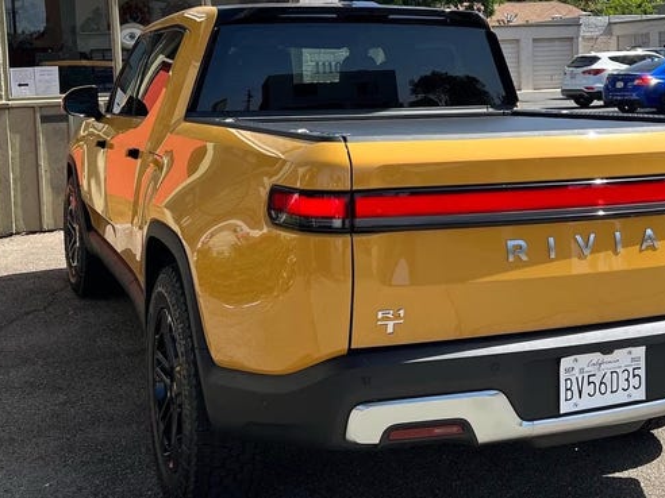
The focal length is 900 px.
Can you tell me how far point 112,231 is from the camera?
15.7 feet

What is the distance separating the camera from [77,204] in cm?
599

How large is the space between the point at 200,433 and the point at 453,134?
123cm

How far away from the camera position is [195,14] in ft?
13.7

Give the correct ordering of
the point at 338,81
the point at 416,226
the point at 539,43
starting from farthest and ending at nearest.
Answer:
1. the point at 539,43
2. the point at 338,81
3. the point at 416,226

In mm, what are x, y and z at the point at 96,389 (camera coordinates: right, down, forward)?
(-1199, 715, 4646)

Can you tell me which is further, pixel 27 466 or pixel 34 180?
pixel 34 180

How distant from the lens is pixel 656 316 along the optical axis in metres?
2.81

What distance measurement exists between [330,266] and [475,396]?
1.84 feet

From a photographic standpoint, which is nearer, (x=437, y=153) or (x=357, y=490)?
(x=437, y=153)

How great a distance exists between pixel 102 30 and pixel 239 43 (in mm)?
6031

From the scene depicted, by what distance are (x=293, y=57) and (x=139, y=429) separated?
1.81 meters

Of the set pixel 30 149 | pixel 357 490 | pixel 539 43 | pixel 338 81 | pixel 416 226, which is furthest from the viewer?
pixel 539 43

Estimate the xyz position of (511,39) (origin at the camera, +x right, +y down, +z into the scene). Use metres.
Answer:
(8.18, -9.57, 41.05)

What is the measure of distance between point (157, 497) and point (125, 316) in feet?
9.12

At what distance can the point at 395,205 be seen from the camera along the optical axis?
246 cm

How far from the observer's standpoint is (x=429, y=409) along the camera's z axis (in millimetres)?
2523

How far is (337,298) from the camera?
2.45 m

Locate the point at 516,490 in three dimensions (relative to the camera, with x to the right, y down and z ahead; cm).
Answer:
(70, 92, 342)

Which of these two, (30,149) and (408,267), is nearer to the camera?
(408,267)

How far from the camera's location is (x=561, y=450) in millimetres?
3787

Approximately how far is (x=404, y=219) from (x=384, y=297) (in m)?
0.22

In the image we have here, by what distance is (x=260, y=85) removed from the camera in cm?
396
